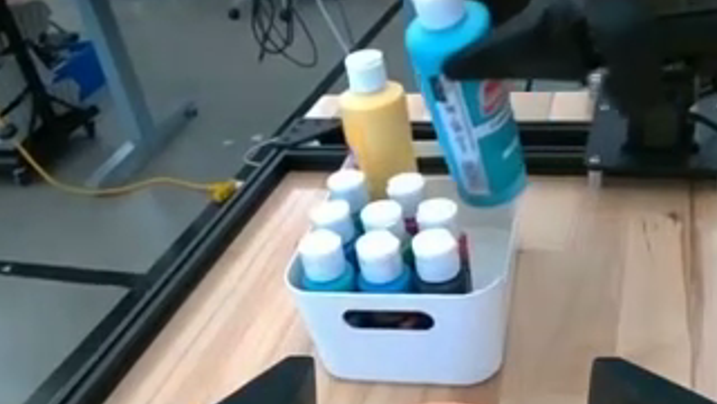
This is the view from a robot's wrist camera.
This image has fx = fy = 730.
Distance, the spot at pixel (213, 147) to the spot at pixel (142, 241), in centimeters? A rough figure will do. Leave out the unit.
63
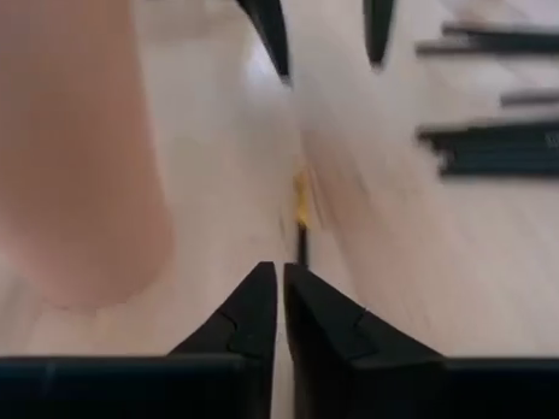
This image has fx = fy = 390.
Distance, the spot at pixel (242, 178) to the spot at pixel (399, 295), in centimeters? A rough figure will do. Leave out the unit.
8
